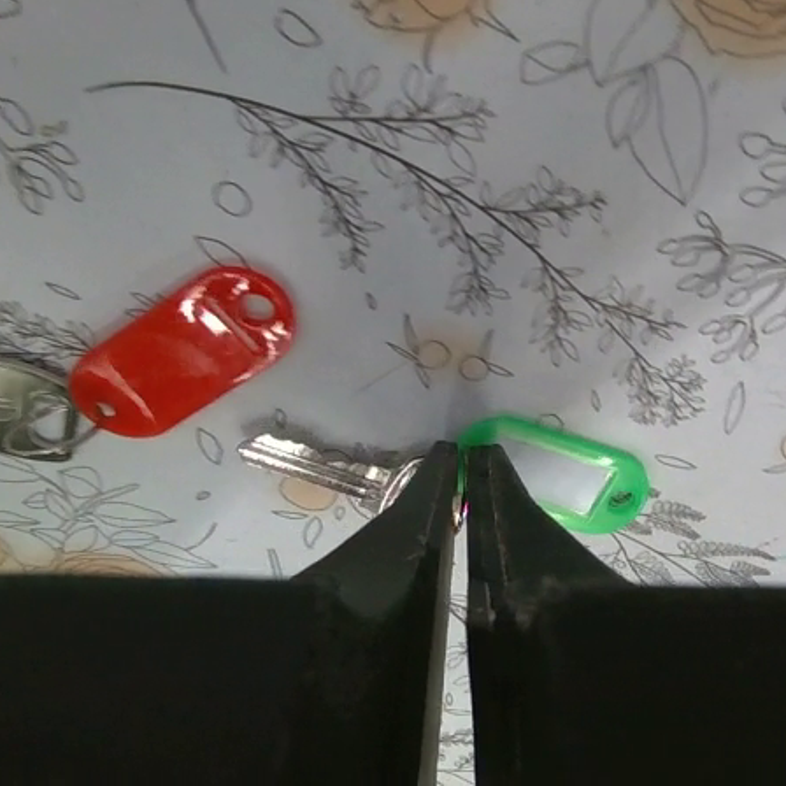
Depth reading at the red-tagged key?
It's roughly 13.0 centimetres from the lens.

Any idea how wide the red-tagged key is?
About 2.1 centimetres across.

